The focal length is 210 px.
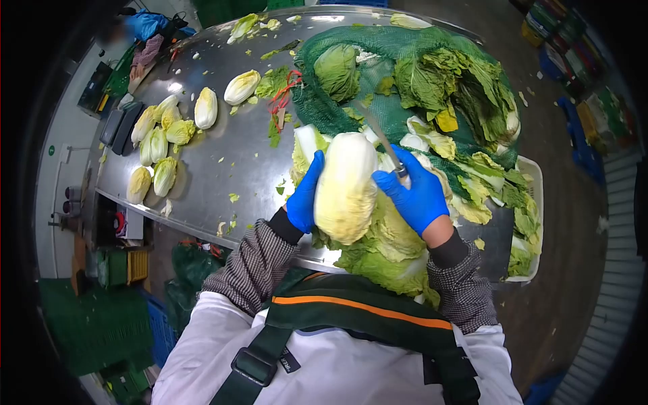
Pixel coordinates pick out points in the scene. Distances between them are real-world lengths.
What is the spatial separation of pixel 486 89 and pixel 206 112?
0.837 metres

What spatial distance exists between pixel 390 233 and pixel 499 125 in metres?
0.417

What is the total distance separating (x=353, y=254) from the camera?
18.21 inches

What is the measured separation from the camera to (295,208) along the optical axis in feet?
1.044

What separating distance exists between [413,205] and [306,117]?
1.291ft

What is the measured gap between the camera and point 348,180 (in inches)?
11.43

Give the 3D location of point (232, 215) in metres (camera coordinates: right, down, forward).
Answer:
(-0.306, 0.015, 0.550)

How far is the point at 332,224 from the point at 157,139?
809 millimetres

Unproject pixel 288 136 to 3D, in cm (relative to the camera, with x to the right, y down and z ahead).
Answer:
(-13.8, -21.1, 55.6)

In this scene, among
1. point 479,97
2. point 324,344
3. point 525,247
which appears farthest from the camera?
point 525,247

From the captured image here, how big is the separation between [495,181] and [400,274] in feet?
1.260

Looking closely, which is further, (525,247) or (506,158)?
(525,247)

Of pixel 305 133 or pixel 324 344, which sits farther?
pixel 305 133

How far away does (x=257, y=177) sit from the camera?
21.82 inches

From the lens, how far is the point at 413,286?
1.326 ft

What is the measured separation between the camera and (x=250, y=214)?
54.8 centimetres

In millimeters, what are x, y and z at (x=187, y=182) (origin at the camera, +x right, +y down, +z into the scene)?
(-522, -97, 578)

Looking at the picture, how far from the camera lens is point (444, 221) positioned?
24.6 cm

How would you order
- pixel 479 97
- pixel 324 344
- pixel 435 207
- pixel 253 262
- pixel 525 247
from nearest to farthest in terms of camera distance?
pixel 324 344 < pixel 435 207 < pixel 253 262 < pixel 479 97 < pixel 525 247

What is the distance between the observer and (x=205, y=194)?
0.563 m

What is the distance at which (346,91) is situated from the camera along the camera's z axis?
1.706ft

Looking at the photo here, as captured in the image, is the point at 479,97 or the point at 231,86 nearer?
the point at 479,97

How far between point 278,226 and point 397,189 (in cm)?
20.1
